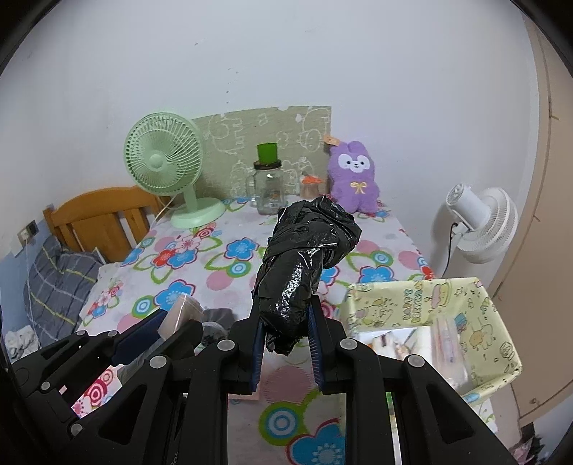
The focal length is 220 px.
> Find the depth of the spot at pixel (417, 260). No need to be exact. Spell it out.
Forty-one centimetres
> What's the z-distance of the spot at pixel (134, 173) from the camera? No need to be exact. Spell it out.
Forty-six centimetres
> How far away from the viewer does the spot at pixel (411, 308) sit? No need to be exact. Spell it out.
Twenty-four centimetres
